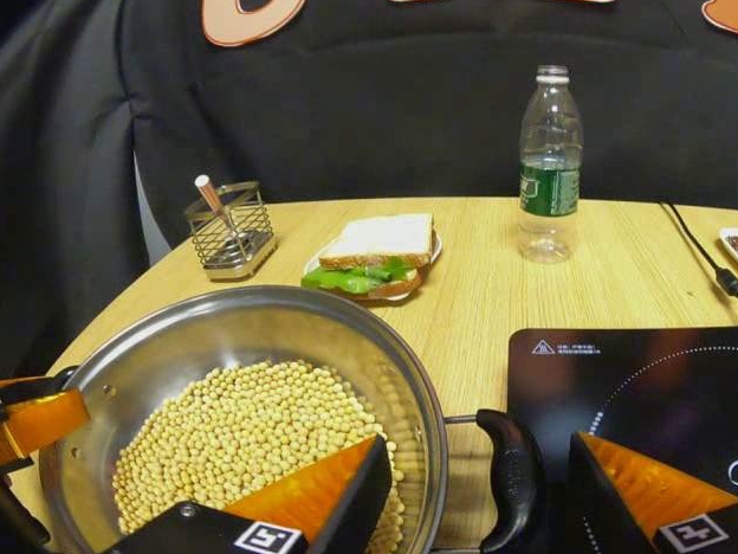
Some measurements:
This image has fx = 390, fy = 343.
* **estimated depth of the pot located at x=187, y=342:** 28.3 centimetres
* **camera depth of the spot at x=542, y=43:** 42.5 centimetres
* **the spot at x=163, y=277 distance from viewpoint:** 56.5 centimetres
